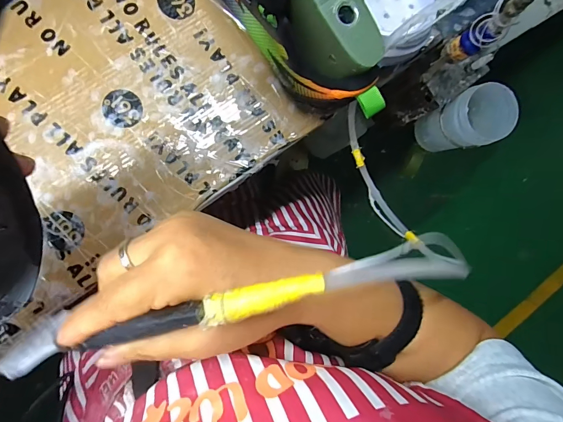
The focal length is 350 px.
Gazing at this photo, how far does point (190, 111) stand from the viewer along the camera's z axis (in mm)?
327

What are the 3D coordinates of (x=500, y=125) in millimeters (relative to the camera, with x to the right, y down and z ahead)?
(289, -113, 465)

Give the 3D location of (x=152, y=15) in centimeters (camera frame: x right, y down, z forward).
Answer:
(-11.8, -17.8, 32.2)

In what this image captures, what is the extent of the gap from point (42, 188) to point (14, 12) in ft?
0.496

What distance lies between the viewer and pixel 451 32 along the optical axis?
0.379 meters

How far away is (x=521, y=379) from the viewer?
23.0cm

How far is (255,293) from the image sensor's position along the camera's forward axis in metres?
0.143

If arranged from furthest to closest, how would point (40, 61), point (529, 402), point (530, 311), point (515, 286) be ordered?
1. point (515, 286)
2. point (530, 311)
3. point (40, 61)
4. point (529, 402)

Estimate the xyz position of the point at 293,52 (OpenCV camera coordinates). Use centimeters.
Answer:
(0.9, -12.2, 27.3)

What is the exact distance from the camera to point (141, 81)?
31.9 cm

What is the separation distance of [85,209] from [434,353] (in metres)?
0.303

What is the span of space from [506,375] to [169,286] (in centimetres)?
22.4

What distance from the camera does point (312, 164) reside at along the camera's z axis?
117.3cm

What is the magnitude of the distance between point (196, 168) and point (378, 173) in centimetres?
105.5

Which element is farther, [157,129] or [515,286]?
[515,286]

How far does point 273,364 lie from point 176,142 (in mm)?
213

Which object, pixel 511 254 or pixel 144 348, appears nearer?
pixel 144 348

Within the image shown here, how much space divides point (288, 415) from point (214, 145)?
0.234 metres

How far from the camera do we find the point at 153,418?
19.5 centimetres

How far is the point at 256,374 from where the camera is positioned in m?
0.201

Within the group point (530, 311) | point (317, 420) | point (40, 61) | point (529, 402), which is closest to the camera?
point (317, 420)

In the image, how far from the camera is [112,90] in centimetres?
31.5

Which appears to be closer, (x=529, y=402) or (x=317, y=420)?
(x=317, y=420)
